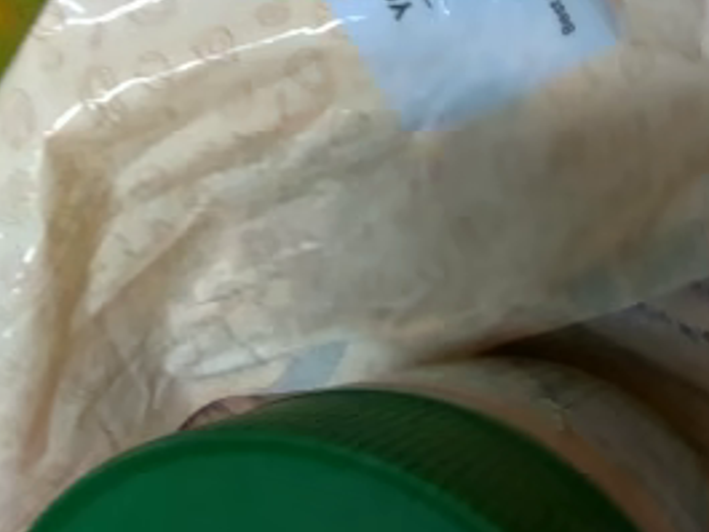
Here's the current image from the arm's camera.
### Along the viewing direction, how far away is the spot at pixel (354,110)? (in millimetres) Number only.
110

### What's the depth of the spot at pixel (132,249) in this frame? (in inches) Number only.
4.9

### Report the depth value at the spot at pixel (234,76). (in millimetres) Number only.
107

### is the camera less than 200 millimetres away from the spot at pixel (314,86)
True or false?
true

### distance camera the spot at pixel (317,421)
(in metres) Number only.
0.071

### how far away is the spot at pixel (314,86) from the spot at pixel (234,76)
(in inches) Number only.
0.4

